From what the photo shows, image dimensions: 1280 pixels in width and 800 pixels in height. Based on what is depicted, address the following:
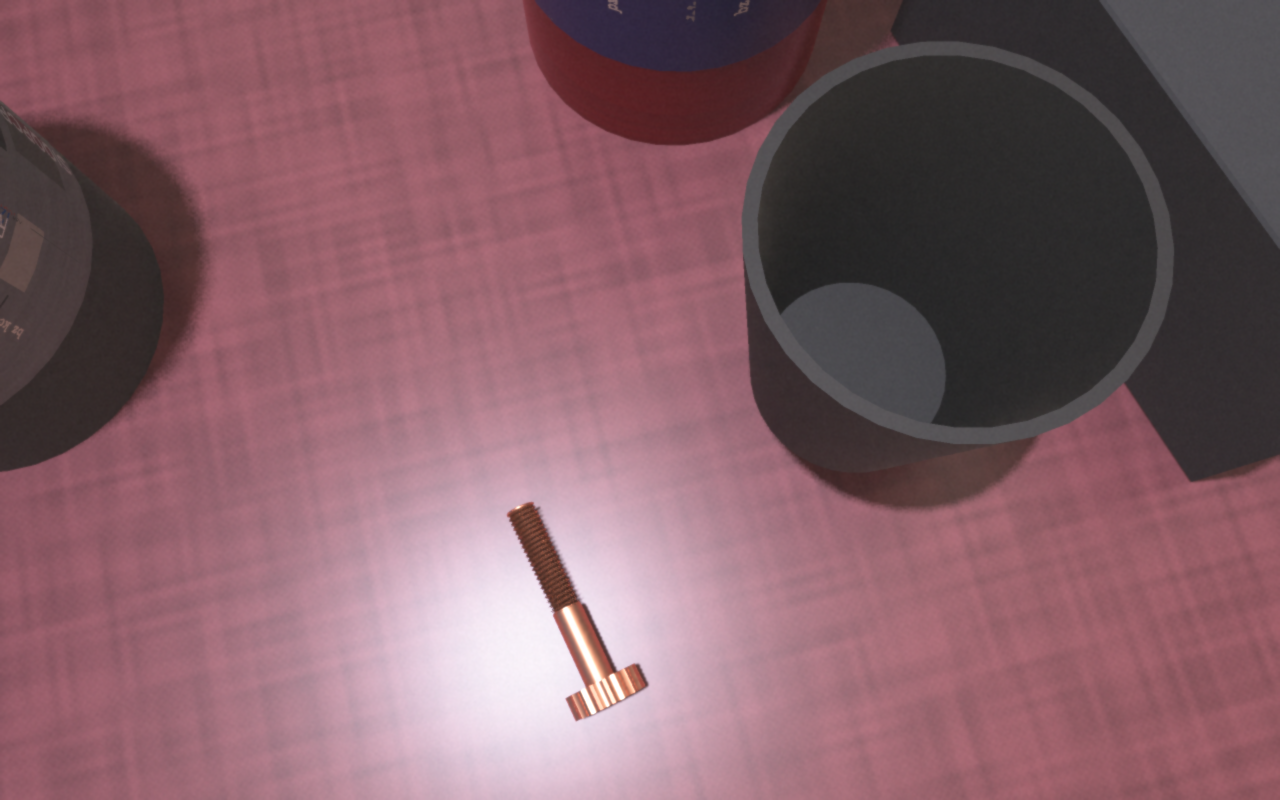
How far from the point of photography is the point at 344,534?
0.28 metres

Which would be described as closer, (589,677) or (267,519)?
(589,677)

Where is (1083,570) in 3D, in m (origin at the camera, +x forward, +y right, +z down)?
(0.277, 0.118, 0.045)

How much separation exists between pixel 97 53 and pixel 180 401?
11.3 cm

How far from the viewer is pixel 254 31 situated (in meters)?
0.31

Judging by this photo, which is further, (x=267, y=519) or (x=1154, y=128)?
(x=267, y=519)

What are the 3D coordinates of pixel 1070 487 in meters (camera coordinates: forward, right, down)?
(0.282, 0.116, 0.024)

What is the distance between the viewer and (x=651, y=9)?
0.24 metres

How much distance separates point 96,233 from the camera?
0.26 m

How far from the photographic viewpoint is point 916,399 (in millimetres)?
284

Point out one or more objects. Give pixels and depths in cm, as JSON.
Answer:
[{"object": "bolt", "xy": [572, 621], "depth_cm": 26.0}]

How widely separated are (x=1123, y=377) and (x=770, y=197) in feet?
0.24

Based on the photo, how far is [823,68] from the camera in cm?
31.2

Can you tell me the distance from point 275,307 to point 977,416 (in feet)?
0.62

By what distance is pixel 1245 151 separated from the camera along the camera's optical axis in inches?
8.55

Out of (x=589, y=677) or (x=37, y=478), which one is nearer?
(x=589, y=677)

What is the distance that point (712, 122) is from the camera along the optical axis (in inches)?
11.62

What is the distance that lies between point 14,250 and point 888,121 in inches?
7.43
